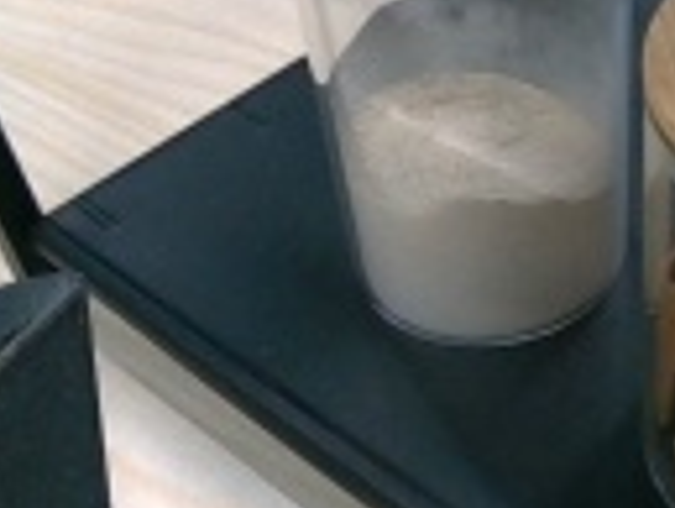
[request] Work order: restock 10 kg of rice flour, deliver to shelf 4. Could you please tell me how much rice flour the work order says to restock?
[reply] The work order says to restock 10 kg of rice flour.
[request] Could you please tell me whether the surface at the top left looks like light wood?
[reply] Yes, it has a pale wood-grain look.
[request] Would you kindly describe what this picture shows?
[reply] A clear container partly filled with pale powder stands on a dark, flat surface, with part of another container at the right edge and a light wood-grain surface behind.
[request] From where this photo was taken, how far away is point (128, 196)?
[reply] 10.6 inches
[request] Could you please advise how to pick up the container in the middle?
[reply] Grip its sides gently, keeping it upright.
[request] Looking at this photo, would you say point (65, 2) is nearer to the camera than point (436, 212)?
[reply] No
